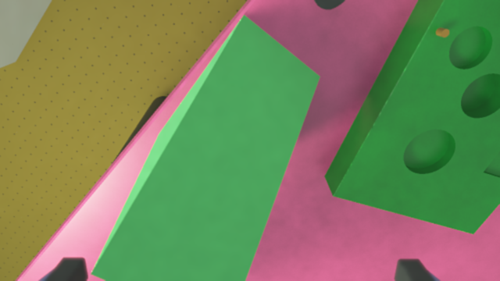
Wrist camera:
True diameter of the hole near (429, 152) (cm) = 4
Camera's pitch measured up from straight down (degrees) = 27
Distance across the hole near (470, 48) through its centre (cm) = 3
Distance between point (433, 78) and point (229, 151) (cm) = 14
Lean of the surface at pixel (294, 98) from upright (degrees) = 40
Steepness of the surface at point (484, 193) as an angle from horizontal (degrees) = 0
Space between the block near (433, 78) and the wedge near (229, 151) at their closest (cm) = 4
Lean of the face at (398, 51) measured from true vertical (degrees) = 0
